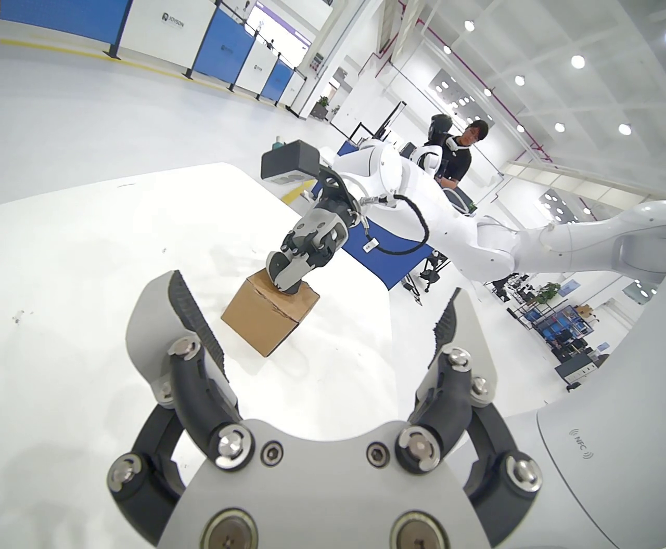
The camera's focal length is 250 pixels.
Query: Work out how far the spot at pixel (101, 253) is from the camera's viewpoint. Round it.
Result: 28 cm, roughly.
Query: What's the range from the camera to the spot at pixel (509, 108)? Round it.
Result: Estimated at 570 cm.
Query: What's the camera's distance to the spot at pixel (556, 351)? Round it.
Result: 513 cm.
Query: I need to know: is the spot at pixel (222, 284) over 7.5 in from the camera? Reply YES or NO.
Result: YES
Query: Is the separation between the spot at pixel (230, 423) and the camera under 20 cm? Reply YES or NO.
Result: YES
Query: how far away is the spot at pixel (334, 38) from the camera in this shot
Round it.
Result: It's roughly 483 cm from the lens.
